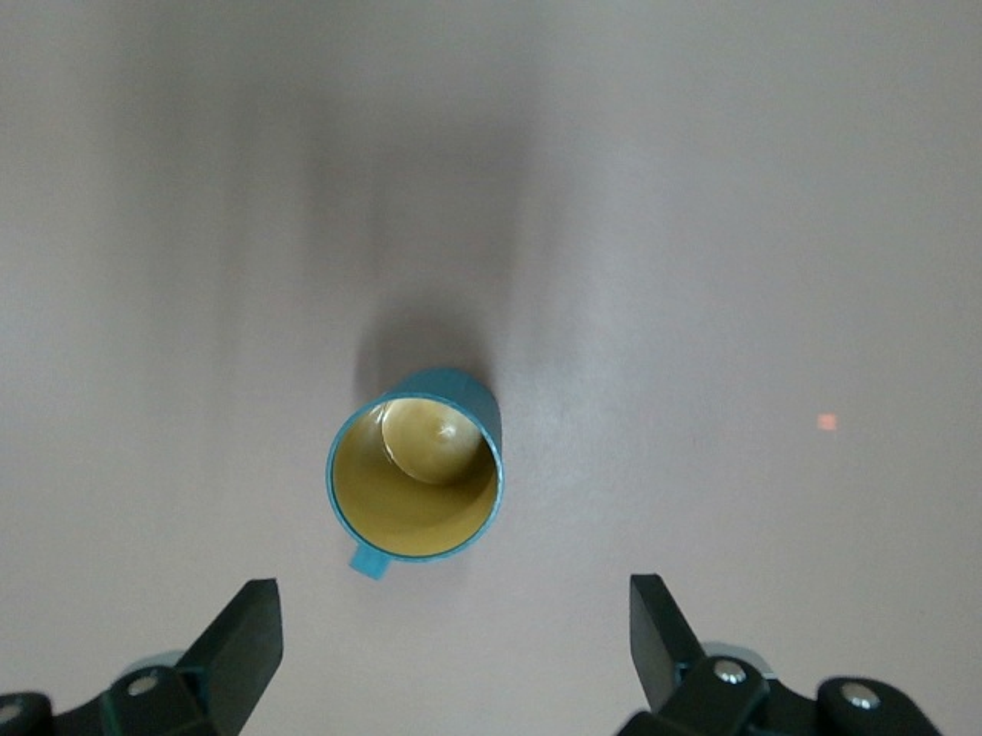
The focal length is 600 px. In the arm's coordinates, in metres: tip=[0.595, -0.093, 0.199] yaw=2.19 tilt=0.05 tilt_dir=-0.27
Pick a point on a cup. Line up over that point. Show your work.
Cup: at (415, 474)
Where the gripper would land: (486, 421)
Gap right in the picture ≈ -0.044 m
Gap up in the picture ≈ -0.030 m
Picture right, in the arm's axes = (cos(yaw), sin(yaw)) = (cos(2.19), sin(2.19)) = (-0.580, 0.814)
Picture up, in the arm's axes = (-sin(yaw), cos(yaw)) = (-0.814, -0.580)
Move = gap right * picture right + gap up * picture up = -0.044 * (-0.580, 0.814) + (-0.030) * (-0.814, -0.580) = (0.050, -0.018) m
New position = tip + move = (0.595, -0.093) + (0.050, -0.018) = (0.645, -0.111) m
Distance to move = sqrt(0.050^2 + (-0.018)^2) = 0.053 m
Lined up to begin with (within 0.02 m)? 0.053 >= 0.02, so no
